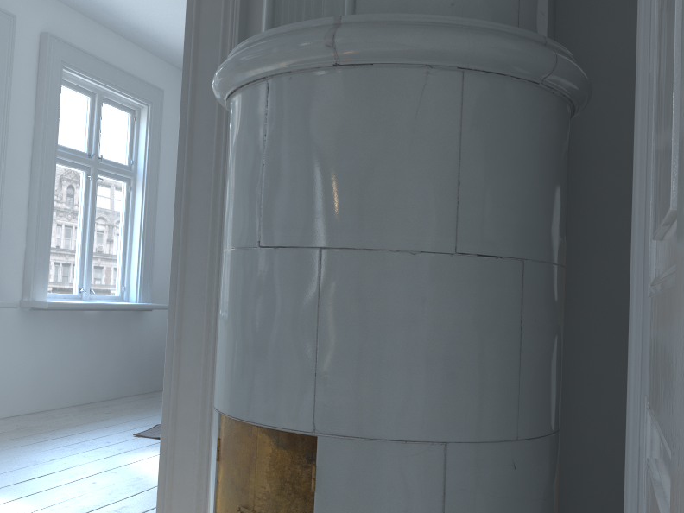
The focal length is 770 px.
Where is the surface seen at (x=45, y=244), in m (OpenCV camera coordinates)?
(-1.98, -0.08, 5.01)

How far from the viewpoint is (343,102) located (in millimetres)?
1314

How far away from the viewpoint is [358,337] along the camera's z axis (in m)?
1.28

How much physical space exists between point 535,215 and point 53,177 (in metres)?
4.38

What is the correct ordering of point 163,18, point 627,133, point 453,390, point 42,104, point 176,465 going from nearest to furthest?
1. point 453,390
2. point 627,133
3. point 176,465
4. point 42,104
5. point 163,18

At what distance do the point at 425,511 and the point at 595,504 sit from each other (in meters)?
0.65

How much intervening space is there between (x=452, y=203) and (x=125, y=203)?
5154 mm

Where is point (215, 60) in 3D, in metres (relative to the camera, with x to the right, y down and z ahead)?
(-0.34, -0.53, 2.07)

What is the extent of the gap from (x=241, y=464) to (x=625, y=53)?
1.24 metres

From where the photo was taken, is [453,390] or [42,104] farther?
[42,104]

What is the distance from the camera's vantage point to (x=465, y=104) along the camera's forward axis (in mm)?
1309

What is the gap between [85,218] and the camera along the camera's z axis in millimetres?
5581

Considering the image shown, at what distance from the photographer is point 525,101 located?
136 cm

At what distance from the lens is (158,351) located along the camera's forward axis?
6471 mm

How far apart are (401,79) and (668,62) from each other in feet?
2.24

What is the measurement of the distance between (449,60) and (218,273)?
3.15ft

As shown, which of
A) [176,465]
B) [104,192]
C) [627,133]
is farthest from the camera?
[104,192]

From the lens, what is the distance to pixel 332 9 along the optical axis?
1545 millimetres

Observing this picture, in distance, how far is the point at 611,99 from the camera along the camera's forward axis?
1.78 m

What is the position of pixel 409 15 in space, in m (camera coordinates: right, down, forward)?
(0.11, -0.40, 1.29)

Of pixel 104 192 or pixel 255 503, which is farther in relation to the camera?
pixel 104 192

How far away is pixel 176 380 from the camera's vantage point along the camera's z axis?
204 cm

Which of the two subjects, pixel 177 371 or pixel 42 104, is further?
pixel 42 104
